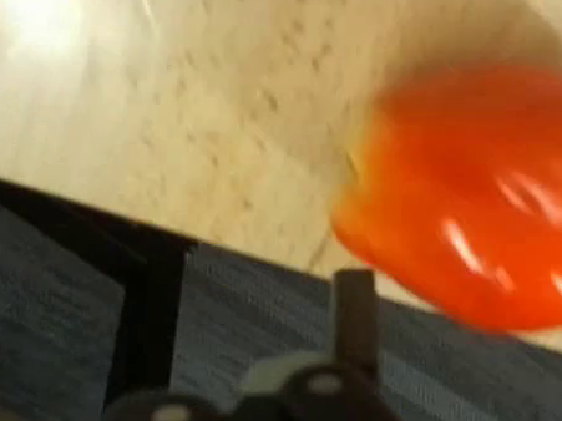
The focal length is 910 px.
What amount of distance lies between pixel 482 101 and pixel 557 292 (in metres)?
0.06

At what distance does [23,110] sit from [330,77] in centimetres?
9.5

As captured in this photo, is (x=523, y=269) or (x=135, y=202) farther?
(x=135, y=202)

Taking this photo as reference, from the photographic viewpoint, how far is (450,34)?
27.5 cm

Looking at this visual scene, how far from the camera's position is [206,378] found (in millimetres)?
1343

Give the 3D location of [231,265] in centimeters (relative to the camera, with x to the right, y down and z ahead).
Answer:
(-6.4, 7.4, 122.9)

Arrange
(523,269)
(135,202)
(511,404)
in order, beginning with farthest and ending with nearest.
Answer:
(511,404)
(135,202)
(523,269)

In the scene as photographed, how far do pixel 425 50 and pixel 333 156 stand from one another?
1.79 inches

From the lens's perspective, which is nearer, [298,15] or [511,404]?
[298,15]

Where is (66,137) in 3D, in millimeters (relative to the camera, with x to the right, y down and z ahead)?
(-66, -22, 302)

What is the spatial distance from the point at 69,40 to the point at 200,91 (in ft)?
0.13

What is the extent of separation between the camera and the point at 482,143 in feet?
0.79

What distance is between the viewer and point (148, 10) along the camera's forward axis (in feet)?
0.91

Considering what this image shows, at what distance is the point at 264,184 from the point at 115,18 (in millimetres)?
67

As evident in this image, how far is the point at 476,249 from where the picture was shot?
0.24 meters

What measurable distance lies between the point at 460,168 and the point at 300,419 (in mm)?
145

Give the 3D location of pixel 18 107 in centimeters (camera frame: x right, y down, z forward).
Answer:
(-7.9, -3.0, 29.7)

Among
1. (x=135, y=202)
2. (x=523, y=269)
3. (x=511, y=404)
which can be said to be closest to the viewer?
(x=523, y=269)

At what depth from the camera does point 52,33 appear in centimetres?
28.4

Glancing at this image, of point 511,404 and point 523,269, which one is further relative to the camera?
point 511,404

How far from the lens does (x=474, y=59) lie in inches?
10.96

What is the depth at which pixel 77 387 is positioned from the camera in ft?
4.45

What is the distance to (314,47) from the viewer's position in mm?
280
